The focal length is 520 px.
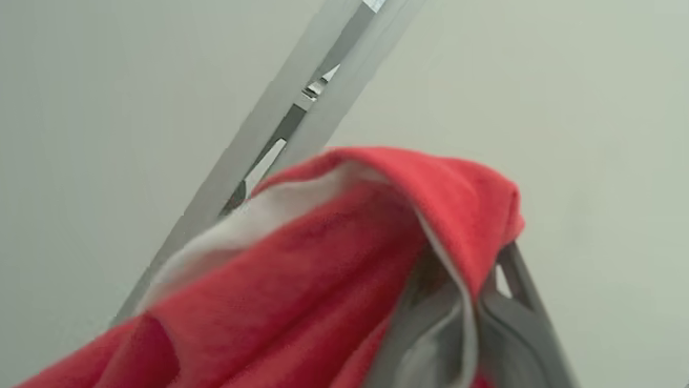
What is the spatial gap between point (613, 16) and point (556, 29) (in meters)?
0.109

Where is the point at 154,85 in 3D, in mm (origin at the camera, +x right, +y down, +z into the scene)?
(-191, -112, 579)

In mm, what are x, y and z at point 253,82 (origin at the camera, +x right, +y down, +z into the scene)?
(-97, -124, 604)

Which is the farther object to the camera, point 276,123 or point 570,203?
point 570,203

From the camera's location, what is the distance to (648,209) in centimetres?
83.1

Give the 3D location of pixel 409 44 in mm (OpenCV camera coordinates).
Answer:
(80, -184, 633)

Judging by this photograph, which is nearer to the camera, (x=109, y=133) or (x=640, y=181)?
(x=109, y=133)

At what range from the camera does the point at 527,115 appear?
2.322ft

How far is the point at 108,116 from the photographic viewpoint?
57.7cm

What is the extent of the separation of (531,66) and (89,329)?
2.073 ft

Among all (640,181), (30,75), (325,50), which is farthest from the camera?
(640,181)

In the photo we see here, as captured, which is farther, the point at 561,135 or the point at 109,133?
the point at 561,135

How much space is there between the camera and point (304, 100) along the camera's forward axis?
2.056 ft

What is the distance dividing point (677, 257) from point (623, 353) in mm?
216

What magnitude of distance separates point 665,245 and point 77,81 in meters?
0.927

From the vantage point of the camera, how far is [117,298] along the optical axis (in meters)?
0.638

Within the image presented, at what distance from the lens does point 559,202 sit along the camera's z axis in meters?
0.770

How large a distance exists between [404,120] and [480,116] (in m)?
0.112

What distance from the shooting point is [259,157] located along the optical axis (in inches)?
24.96

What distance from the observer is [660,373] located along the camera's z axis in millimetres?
976

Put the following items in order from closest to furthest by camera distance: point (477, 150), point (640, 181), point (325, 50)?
point (325, 50), point (477, 150), point (640, 181)

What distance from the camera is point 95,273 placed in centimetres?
62.3

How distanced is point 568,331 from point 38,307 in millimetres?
757
